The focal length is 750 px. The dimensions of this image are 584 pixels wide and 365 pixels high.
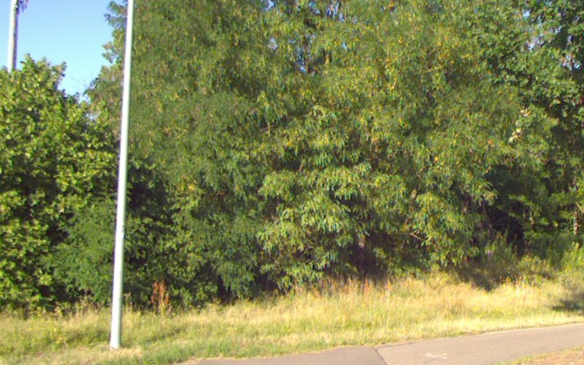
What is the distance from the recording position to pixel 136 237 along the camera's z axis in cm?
1737

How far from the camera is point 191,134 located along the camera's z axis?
63.8 ft

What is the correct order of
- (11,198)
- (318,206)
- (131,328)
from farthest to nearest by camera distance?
(318,206)
(11,198)
(131,328)

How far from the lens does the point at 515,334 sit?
1452cm

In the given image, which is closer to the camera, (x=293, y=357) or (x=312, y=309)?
(x=293, y=357)

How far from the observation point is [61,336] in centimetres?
1289

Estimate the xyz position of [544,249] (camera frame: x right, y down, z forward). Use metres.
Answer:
(11.28, 2.85, 33.18)

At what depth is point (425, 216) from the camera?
22.6 meters

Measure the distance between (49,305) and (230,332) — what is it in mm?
4171

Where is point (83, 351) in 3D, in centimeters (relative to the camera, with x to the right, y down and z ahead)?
(-328, 257, 1184)

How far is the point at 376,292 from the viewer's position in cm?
2122

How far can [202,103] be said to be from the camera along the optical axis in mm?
18835

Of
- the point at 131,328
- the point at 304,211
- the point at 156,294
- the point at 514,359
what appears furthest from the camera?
the point at 304,211

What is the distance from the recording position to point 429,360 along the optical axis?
1197 cm

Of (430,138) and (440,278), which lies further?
(440,278)

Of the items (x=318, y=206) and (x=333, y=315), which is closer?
(x=333, y=315)

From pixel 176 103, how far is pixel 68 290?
5.66 metres

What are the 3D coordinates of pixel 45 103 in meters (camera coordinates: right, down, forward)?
(-5.22, -1.58, 16.56)

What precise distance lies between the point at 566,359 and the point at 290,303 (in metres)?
8.15

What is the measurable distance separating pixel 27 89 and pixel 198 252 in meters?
5.07

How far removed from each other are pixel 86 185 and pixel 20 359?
17.7 ft

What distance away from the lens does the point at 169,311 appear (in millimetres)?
16944

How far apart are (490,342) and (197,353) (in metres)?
5.43
